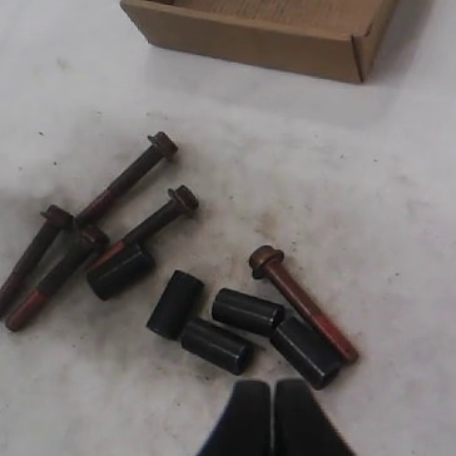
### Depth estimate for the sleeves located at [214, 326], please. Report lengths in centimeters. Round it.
31 cm

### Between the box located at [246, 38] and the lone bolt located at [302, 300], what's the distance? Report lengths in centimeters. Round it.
16 cm

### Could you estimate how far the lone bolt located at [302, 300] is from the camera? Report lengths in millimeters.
306 mm

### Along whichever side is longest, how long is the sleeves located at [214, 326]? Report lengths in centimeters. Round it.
4 cm

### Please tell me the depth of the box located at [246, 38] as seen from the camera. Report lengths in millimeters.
355 mm

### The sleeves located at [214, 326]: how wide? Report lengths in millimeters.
17 mm

